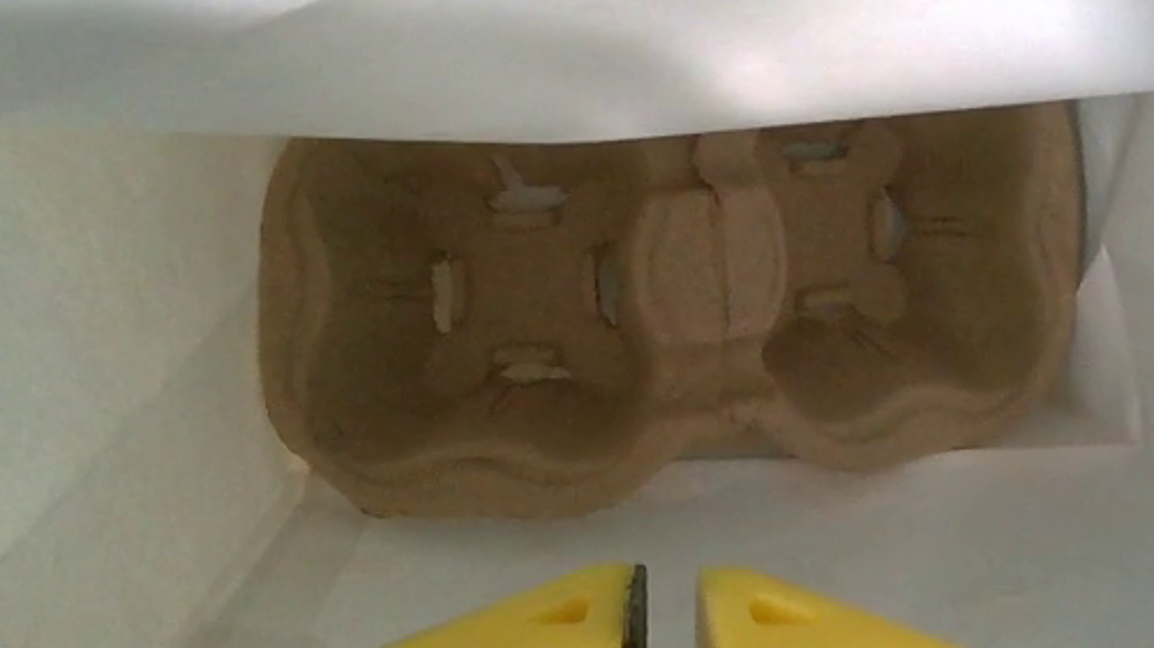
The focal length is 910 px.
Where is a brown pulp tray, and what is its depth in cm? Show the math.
Position in the image: (506, 328)
Edges: (262, 336), (1074, 296)
Size in pixels = sqrt((1074 - 262)^2 + (336 - 296)^2) = 813 px
Real size ≈ 22.0 cm
Distance = focal length * real size / size in pixels = 910 * 22.0 / 813 = 24.6 cm
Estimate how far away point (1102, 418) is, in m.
0.281
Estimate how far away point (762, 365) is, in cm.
22.5
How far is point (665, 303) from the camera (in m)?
0.220
